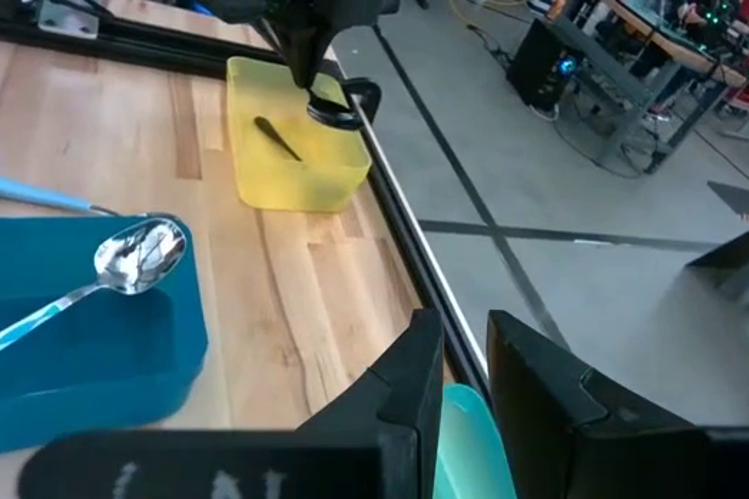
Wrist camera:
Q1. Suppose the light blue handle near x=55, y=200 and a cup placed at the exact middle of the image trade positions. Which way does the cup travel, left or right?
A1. left

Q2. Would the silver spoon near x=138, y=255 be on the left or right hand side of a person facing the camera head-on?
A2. right

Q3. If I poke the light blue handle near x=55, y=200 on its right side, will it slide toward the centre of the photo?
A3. no

